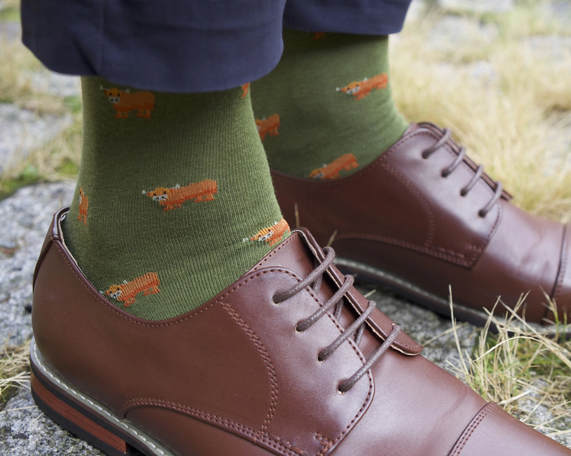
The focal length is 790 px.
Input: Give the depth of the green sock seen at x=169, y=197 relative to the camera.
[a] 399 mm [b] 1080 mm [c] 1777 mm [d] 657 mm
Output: a
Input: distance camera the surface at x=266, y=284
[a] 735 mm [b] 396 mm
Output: b
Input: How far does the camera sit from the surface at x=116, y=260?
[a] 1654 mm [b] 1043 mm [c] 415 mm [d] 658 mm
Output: c
